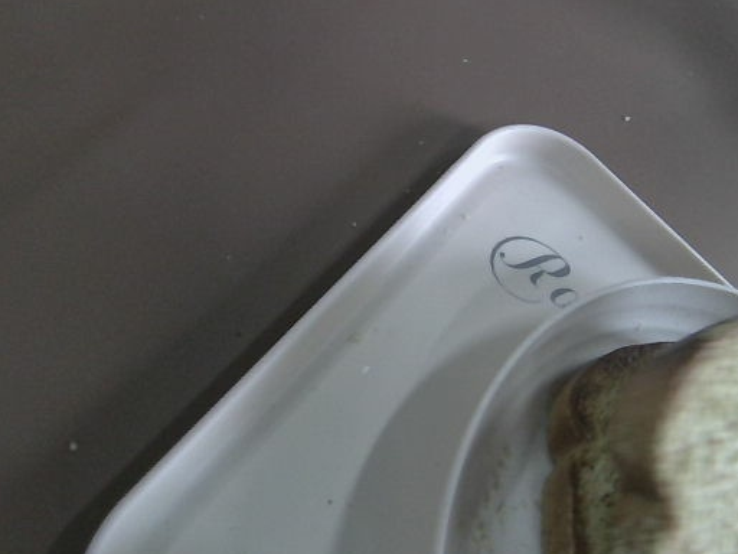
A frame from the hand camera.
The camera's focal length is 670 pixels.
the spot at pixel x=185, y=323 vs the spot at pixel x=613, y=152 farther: the spot at pixel x=613, y=152
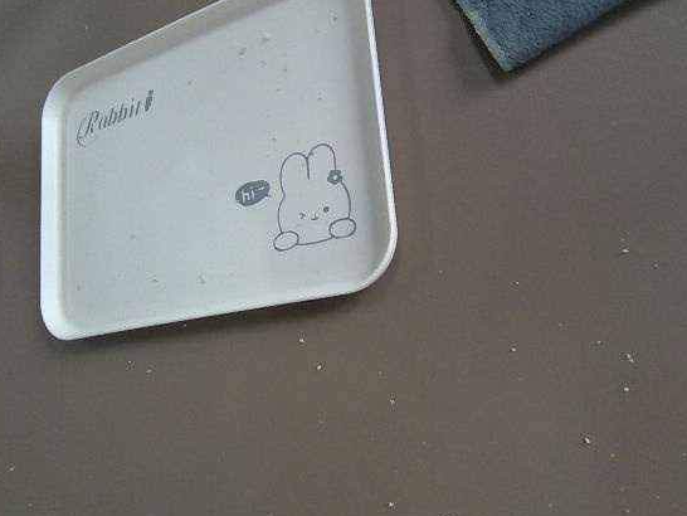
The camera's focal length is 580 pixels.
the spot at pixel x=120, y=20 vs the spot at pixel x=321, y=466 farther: the spot at pixel x=120, y=20
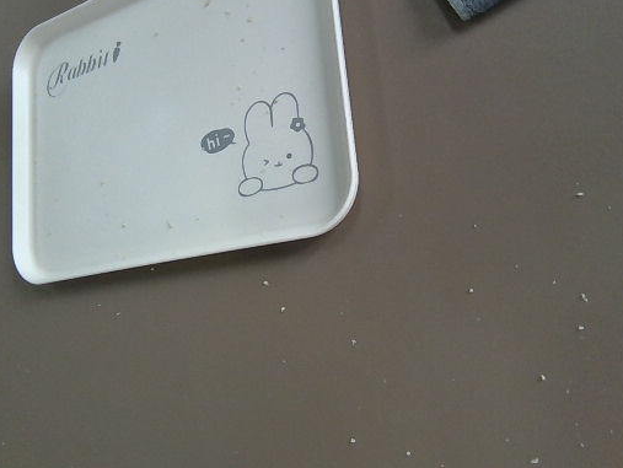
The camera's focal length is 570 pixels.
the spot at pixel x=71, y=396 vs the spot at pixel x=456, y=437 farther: the spot at pixel x=71, y=396
